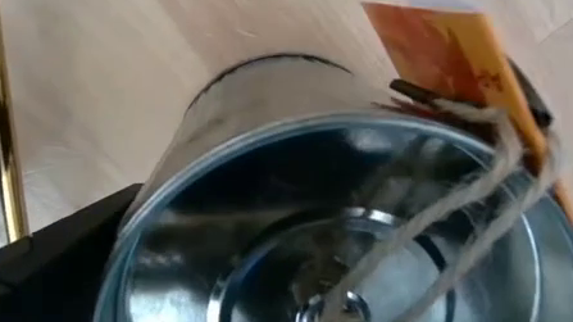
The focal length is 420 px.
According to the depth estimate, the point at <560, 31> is 14 cm from the camera.
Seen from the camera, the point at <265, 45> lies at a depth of 13 cm.
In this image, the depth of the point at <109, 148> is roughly 14 cm.
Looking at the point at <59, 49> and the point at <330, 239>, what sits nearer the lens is the point at <330, 239>.
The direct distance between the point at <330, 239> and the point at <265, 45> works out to 8 cm.
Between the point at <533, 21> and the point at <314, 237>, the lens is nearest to the point at <314, 237>.
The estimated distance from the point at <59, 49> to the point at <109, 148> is 4 cm.
